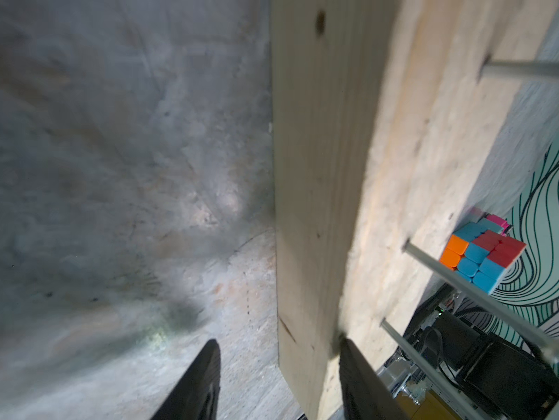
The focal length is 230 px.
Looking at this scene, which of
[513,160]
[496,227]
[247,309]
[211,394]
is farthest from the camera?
[496,227]

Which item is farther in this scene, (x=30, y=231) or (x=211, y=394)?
(x=211, y=394)

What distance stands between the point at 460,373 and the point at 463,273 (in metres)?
0.15

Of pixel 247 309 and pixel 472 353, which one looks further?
pixel 472 353

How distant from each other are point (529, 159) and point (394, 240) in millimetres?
421

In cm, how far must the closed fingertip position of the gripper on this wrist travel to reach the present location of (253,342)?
4.1

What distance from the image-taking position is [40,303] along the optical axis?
62 mm

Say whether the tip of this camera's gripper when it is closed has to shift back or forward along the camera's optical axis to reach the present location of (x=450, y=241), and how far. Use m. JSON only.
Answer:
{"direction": "forward", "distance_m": 0.182}

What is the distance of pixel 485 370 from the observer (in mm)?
304

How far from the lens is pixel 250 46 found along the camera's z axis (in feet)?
0.21

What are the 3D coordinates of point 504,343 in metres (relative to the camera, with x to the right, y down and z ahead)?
(0.296, 0.165, 0.308)

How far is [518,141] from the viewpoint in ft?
0.85

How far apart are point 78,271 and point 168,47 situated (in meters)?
0.06

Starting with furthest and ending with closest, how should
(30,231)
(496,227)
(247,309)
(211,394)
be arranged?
(496,227) > (247,309) > (211,394) > (30,231)

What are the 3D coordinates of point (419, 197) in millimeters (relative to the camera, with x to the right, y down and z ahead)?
(42, -3, 71)

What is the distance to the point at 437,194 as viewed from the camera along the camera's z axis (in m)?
0.08

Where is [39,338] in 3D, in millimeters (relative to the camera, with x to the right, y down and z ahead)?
(-68, 34, 65)

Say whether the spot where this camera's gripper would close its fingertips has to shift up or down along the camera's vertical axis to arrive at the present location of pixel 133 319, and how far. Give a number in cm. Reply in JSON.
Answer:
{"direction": "up", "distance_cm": 1.7}

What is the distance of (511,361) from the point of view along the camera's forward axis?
29.7cm

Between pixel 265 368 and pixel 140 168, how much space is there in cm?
14.1

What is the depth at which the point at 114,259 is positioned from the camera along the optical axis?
0.222 ft

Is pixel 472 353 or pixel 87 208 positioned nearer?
pixel 87 208

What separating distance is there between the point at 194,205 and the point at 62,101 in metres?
0.04

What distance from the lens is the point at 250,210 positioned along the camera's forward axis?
88 mm

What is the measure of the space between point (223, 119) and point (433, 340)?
17.06 inches

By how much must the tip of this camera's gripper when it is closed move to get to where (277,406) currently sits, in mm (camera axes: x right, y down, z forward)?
(-1, 102, 100)

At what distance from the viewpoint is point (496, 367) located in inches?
11.82
